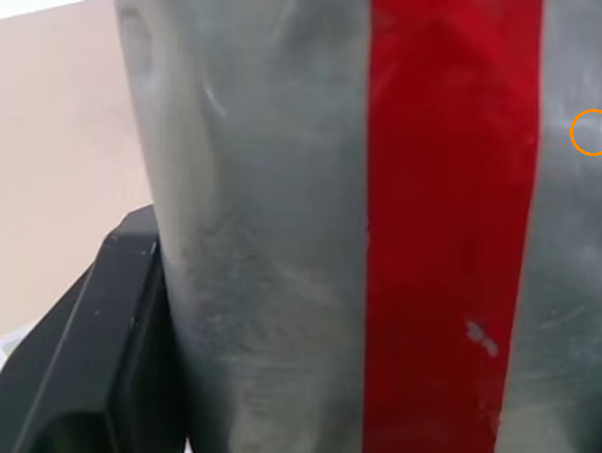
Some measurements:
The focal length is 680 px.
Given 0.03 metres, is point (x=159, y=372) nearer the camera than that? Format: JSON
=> {"result": false}
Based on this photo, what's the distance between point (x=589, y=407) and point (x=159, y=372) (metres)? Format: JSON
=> {"result_m": 0.042}
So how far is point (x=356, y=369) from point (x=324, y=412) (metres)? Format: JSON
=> {"result_m": 0.006}
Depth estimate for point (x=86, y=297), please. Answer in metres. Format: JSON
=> {"result_m": 0.068}
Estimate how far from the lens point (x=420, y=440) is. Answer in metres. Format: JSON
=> {"result_m": 0.065}
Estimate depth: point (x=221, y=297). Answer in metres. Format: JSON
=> {"result_m": 0.061}
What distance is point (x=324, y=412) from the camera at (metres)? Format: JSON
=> {"result_m": 0.065}
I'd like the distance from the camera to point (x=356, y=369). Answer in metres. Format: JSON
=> {"result_m": 0.062}
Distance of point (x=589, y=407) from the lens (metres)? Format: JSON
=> {"result_m": 0.067}
